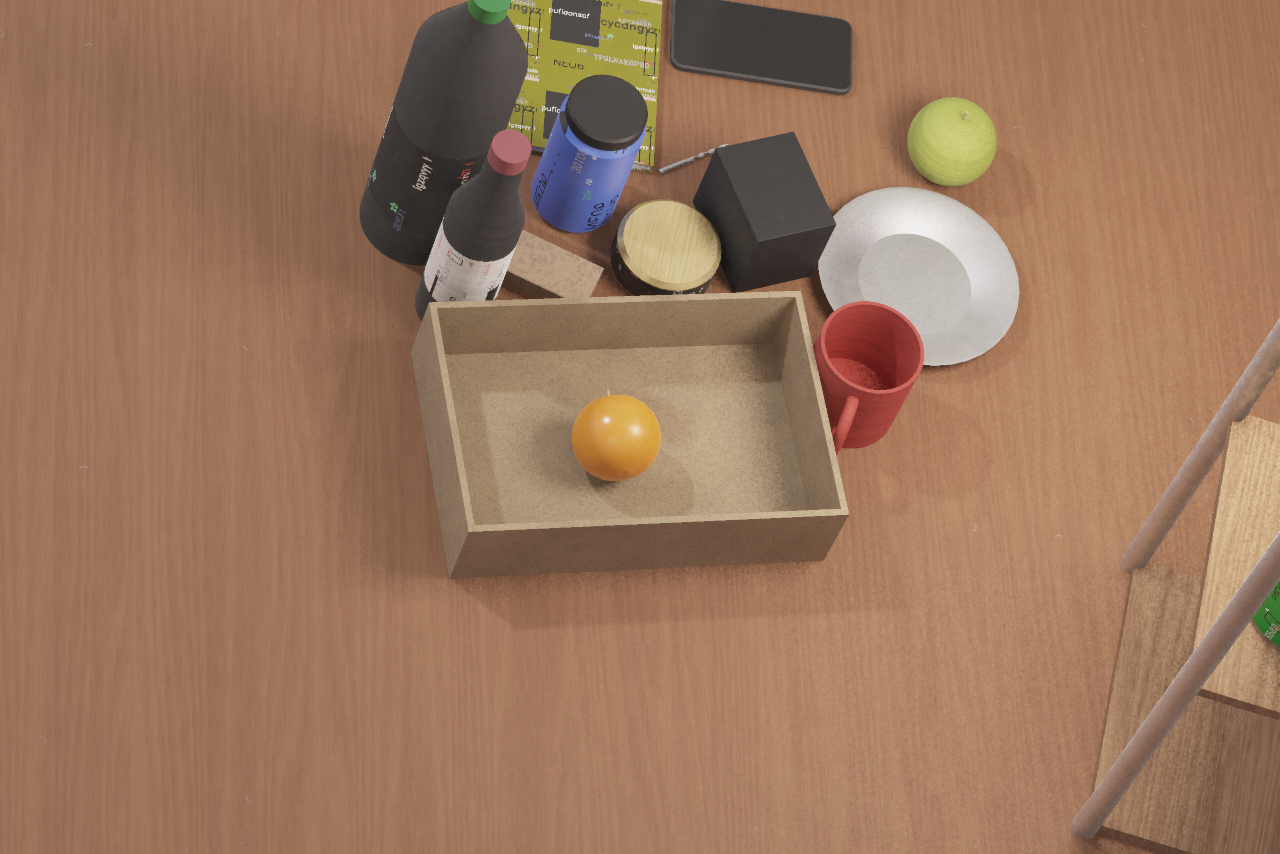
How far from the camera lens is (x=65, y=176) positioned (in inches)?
146.40

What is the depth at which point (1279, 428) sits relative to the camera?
3.56 m

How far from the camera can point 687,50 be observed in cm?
390.6

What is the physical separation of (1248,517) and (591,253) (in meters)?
0.60

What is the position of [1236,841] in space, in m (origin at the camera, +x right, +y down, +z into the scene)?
(0.457, 0.318, 3.648)

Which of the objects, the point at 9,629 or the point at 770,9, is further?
the point at 770,9

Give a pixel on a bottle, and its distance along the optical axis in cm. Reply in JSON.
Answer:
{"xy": [478, 229], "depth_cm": 360.0}

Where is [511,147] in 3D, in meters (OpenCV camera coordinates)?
(-0.096, -0.208, 3.546)

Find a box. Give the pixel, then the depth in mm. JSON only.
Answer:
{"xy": [549, 271], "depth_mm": 3746}

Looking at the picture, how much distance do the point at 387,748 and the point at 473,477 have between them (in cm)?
24.5

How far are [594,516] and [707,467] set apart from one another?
0.11 metres

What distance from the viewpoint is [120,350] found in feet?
11.98

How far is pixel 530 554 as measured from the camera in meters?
3.60

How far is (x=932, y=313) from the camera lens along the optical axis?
3836mm

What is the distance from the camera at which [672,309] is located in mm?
3711

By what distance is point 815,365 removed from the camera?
12.137 ft

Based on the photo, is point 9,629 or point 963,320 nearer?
point 9,629

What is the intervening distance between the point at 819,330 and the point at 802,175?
0.415ft
